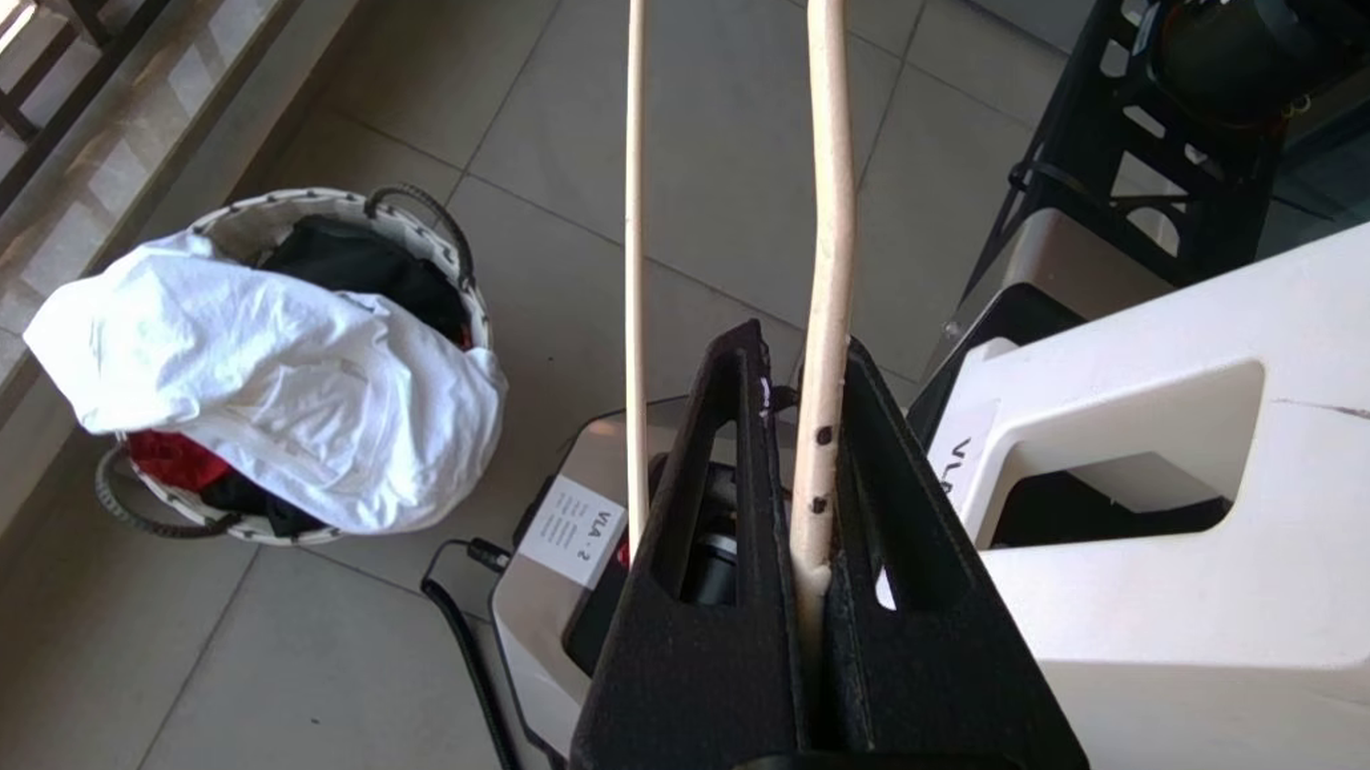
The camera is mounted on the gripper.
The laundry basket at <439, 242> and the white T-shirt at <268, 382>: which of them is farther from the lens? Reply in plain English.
I think the laundry basket.

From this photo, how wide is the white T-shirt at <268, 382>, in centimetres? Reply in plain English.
My estimate is 19.1cm.

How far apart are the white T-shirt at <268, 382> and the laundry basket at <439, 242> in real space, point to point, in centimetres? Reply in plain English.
My estimate is 23.1cm.

